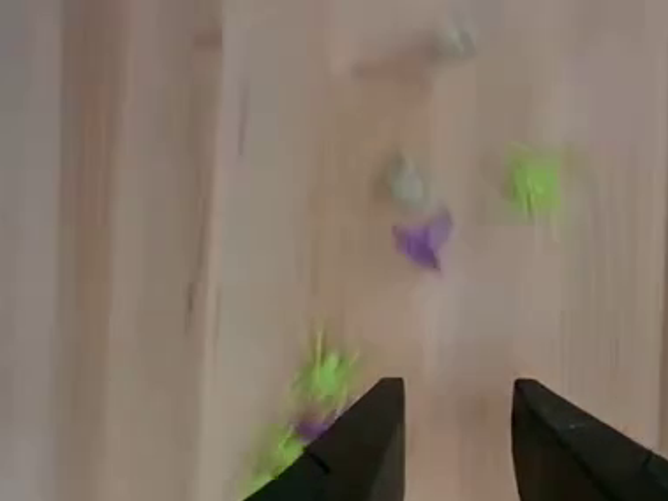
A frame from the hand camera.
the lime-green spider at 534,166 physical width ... 1.9 centimeters
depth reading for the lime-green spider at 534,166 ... 21.3 centimeters
